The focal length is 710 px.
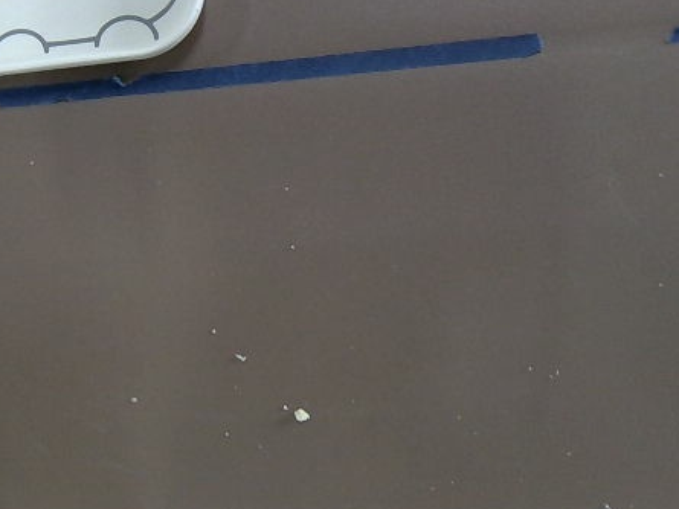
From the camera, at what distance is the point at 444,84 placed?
0.319m

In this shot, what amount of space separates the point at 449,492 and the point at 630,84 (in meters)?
0.197

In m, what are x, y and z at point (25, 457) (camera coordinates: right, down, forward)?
(-0.157, 0.102, 0.347)

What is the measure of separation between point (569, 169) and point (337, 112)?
106 millimetres

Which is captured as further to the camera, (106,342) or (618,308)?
(106,342)

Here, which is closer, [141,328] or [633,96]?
[633,96]

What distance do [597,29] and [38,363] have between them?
30.4cm

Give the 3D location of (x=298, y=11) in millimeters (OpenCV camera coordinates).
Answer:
(-19, -114, 324)

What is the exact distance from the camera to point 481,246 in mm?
321

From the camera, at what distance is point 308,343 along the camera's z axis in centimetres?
33.1

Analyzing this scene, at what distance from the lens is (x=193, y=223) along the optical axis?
334mm

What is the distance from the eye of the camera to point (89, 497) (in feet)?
1.131

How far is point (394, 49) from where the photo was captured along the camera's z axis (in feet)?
1.052

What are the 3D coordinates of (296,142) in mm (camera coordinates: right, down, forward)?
(-20, -52, 327)

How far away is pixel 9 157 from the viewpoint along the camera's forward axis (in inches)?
13.43

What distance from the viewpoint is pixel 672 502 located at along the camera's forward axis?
1.039 feet

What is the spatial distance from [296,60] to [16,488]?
25.3cm

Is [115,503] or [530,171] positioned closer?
[530,171]

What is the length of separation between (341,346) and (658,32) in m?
0.195

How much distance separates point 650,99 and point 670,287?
8.1 cm

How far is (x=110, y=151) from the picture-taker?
336mm
